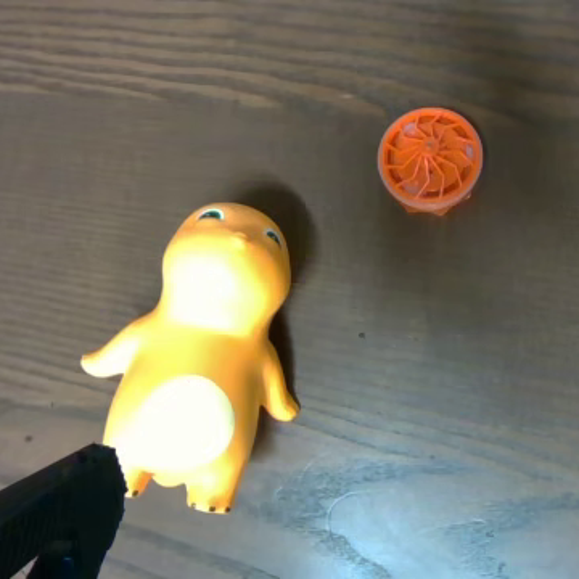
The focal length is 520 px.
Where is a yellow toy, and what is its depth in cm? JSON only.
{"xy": [193, 356], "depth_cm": 22.7}
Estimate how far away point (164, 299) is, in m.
0.238
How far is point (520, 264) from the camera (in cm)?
26.8
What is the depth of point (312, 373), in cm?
27.7
